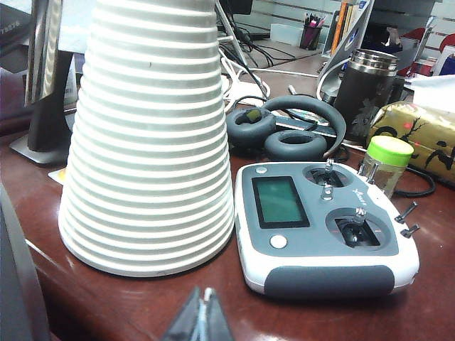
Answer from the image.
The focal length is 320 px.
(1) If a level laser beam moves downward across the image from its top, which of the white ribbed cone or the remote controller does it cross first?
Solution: the white ribbed cone
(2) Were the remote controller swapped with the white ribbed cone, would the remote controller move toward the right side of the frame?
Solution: no
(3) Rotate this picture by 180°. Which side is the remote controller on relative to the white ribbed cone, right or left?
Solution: left
